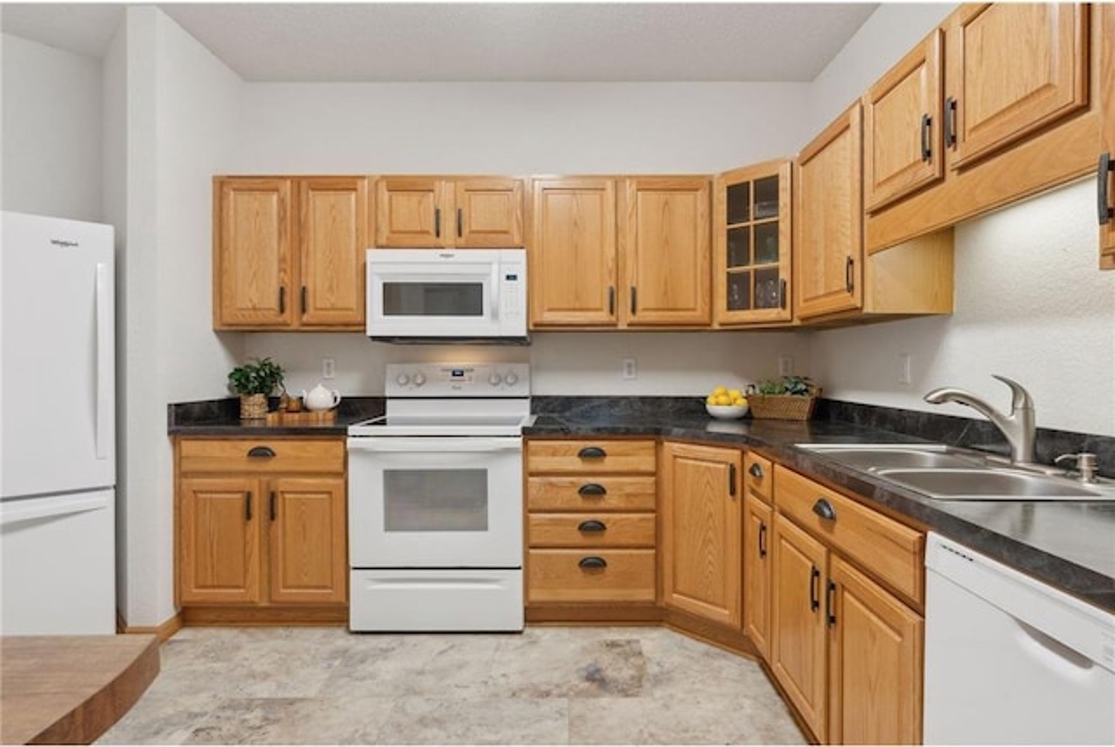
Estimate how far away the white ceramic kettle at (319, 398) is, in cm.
293.9
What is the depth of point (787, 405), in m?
2.79
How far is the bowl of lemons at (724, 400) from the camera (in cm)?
282.2
